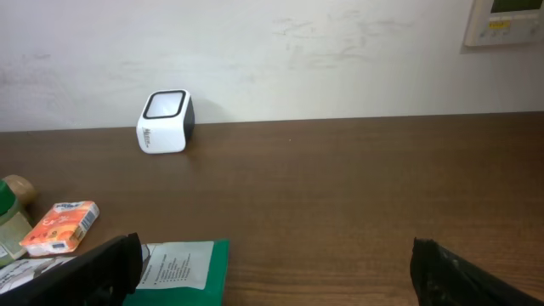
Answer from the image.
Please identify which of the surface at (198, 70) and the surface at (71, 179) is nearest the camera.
the surface at (71, 179)
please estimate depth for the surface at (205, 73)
23.3 in
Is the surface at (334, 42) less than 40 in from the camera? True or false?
true
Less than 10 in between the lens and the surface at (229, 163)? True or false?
false
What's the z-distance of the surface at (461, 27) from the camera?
20.0 in
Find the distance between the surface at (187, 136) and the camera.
21.3 in
